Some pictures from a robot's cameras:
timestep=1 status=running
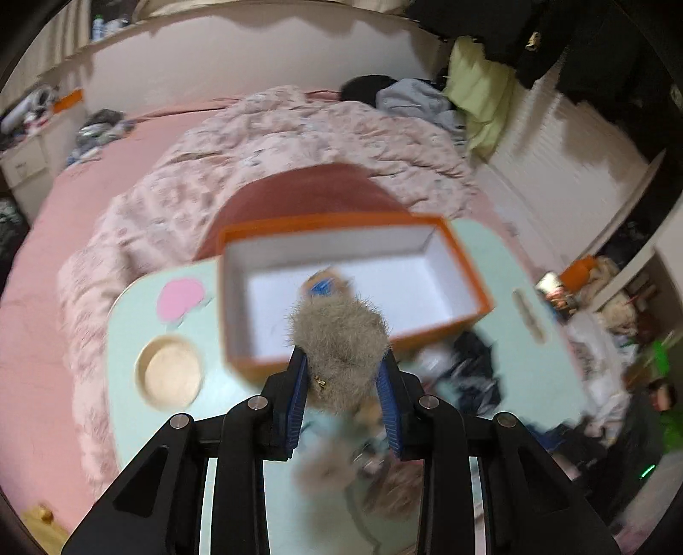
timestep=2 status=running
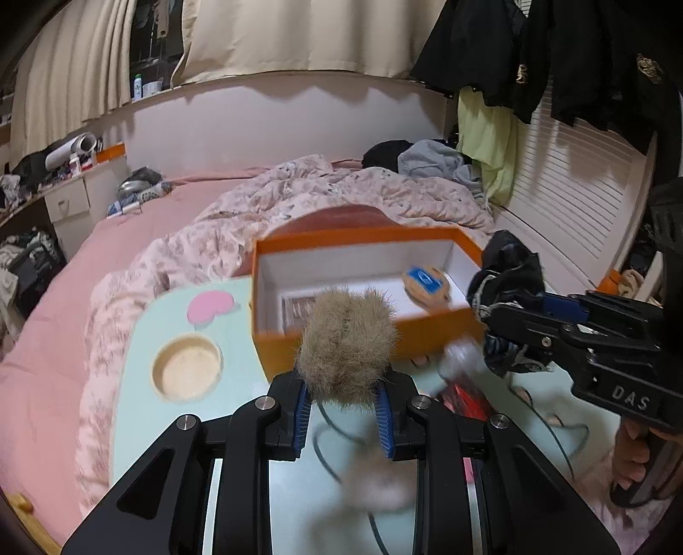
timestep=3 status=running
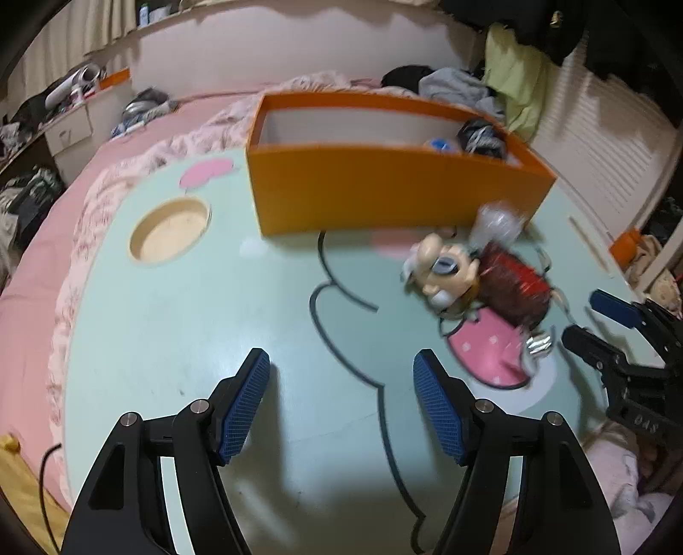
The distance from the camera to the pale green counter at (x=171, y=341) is 4.9 inches.
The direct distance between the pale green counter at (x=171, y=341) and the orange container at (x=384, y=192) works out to 6.1 inches.
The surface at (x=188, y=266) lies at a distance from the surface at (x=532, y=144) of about 45.4 inches.
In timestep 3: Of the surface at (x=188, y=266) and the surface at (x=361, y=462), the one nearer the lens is the surface at (x=361, y=462).
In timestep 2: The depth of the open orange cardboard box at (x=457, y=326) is 8.1 inches.
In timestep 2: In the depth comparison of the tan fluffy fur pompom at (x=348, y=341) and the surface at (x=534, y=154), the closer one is the tan fluffy fur pompom at (x=348, y=341).
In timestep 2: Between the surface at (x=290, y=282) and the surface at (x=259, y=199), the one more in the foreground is the surface at (x=290, y=282).
